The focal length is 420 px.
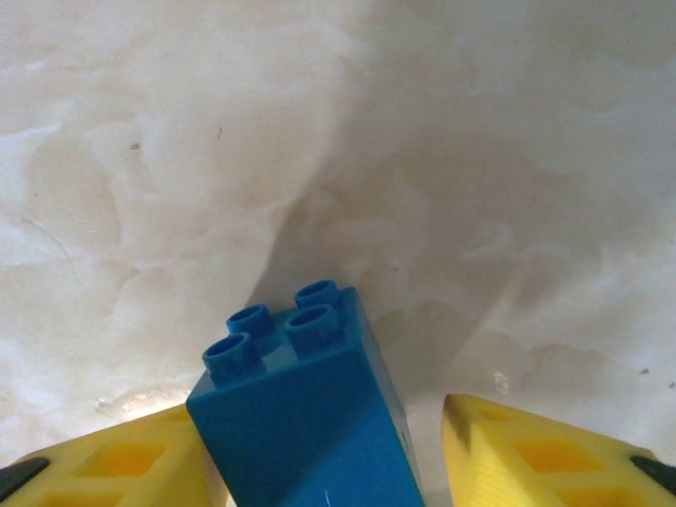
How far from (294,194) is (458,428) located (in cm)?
6.0

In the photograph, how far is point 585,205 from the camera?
93 millimetres

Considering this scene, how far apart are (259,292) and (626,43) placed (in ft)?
0.311

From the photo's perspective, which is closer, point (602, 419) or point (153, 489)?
point (153, 489)

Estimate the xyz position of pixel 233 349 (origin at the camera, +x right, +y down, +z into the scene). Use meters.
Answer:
(-0.018, 0.016, 0.073)

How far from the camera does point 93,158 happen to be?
0.090 m

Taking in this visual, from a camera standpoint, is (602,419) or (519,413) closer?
(519,413)

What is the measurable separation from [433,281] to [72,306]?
8.6 cm

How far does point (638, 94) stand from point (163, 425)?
116mm

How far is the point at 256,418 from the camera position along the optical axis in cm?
7.1

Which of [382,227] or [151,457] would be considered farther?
[382,227]

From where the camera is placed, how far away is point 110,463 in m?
0.069

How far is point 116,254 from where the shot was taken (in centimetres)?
9.5

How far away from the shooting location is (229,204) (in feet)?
0.304

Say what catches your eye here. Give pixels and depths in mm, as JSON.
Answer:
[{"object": "blue lego", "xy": [301, 412], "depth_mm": 70}]

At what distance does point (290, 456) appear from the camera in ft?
0.237

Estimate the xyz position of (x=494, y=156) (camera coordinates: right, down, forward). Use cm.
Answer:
(3.4, -2.2, 9.0)

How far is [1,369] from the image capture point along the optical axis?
10.2 cm
